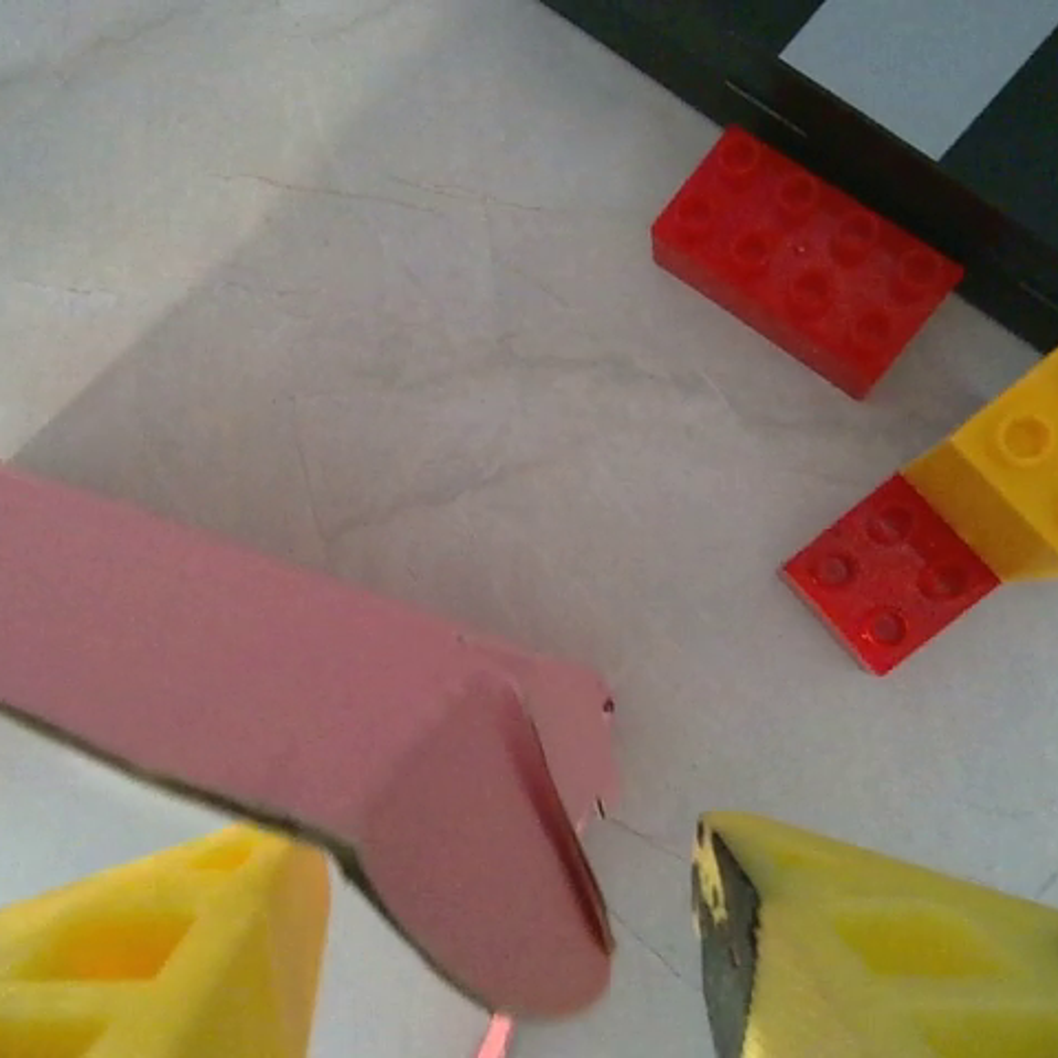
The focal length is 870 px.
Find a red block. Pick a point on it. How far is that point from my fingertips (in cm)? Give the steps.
Where the fingertips would meet: at (508, 858), depth: about 9.3 cm
Red block: at (825, 276), depth: about 19.3 cm
Ahead = object depth - fingertip depth = 19.3 - 9.3 = 10.0 cm
Right of the fingertips: about 7.3 cm
Down from the fingertips: about -9.2 cm
Straight-line distance = sqrt(ahead^2 + right^2 + down^2) = sqrt(10.0^2 + 7.3^2 + (-9.2)^2) = 15.4 cm
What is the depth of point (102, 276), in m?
0.260
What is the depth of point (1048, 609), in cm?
19.6
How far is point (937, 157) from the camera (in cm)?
17.1
